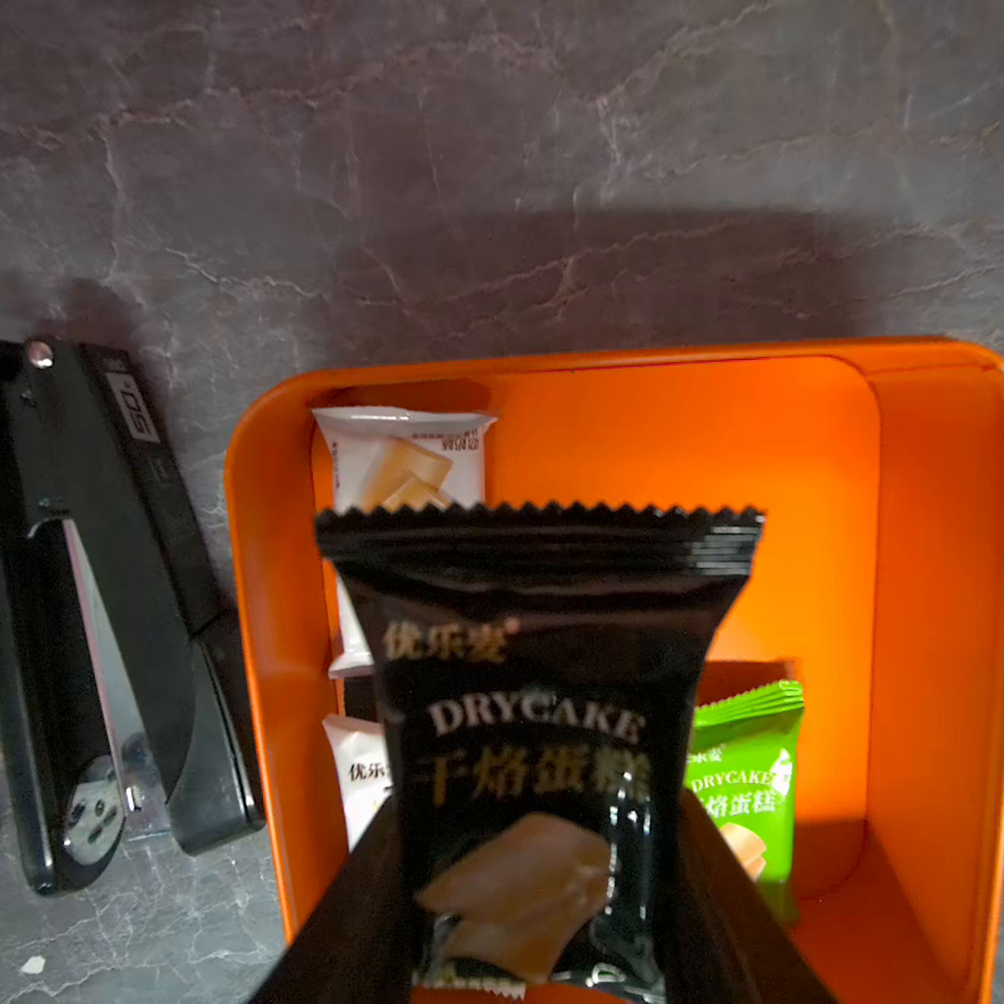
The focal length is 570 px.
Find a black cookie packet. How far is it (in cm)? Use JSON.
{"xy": [481, 636], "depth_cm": 6.9}
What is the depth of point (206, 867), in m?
0.199
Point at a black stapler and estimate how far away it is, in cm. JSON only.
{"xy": [113, 653], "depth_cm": 16.2}
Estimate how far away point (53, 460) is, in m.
0.152
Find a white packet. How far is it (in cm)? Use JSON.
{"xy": [408, 458], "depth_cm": 16.3}
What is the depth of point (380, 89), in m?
0.166
